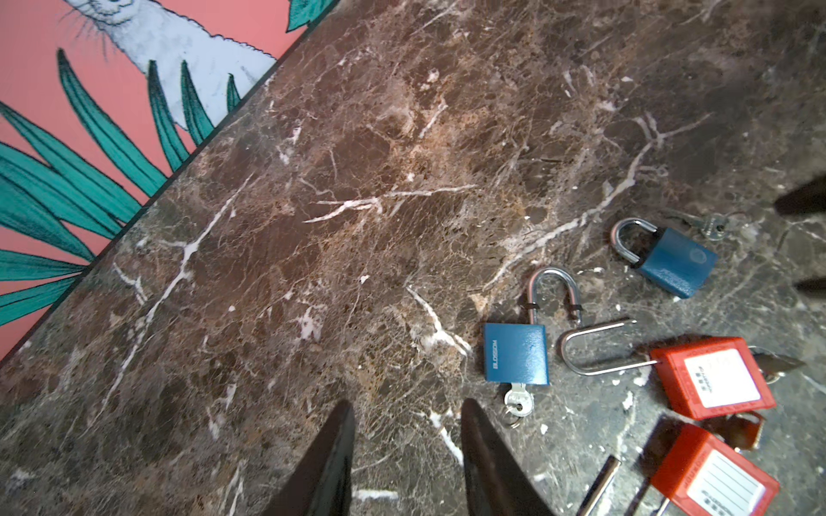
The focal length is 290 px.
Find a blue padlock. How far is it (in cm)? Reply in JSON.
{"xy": [678, 264], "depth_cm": 20.5}
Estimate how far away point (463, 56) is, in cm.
30.3
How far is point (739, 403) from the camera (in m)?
0.175
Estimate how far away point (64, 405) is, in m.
0.295
